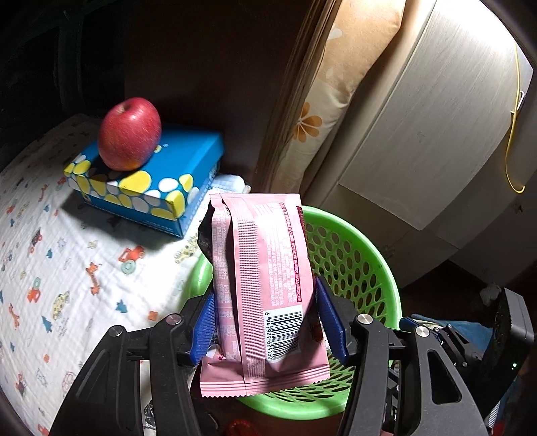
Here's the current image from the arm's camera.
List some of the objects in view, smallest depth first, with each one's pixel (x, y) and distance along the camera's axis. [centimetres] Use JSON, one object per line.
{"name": "red apple", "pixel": [129, 133], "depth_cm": 16.8}
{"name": "green plastic basket", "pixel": [199, 278], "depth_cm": 19.1}
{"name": "blue cardboard box", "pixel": [165, 194], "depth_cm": 19.9}
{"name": "green plastic basket", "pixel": [354, 269], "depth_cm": 30.8}

